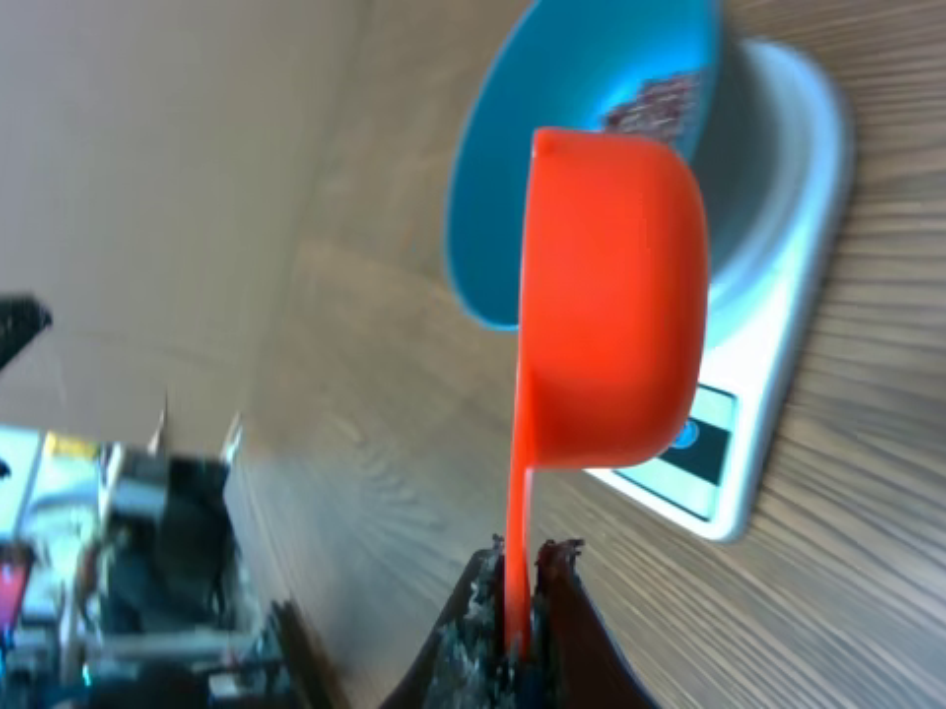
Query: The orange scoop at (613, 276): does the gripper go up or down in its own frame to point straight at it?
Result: Up.
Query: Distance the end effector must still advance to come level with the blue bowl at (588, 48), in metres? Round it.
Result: About 0.27 metres.
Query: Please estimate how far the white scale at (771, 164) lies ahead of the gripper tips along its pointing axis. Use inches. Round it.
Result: About 7 inches.
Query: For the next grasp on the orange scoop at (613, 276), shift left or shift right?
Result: Right.
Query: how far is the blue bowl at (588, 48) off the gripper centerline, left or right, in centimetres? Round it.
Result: Right by 2 centimetres.
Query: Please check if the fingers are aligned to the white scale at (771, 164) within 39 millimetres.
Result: No.
